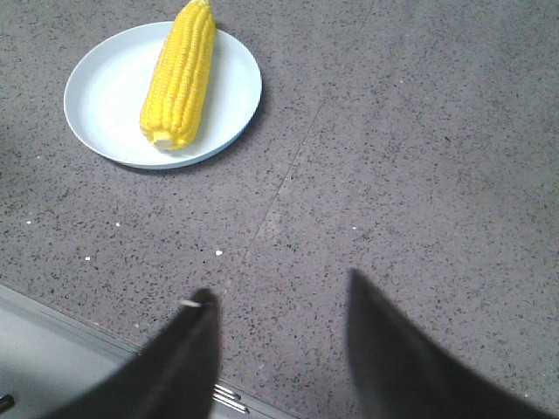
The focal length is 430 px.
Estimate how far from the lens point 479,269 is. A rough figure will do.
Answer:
34 centimeters
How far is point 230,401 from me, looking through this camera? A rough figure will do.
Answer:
29 centimeters
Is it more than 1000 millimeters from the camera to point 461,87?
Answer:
No
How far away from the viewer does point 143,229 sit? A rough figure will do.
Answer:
36 centimeters
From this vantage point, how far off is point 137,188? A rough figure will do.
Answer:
38 centimeters
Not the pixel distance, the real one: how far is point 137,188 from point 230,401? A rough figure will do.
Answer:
19 centimeters
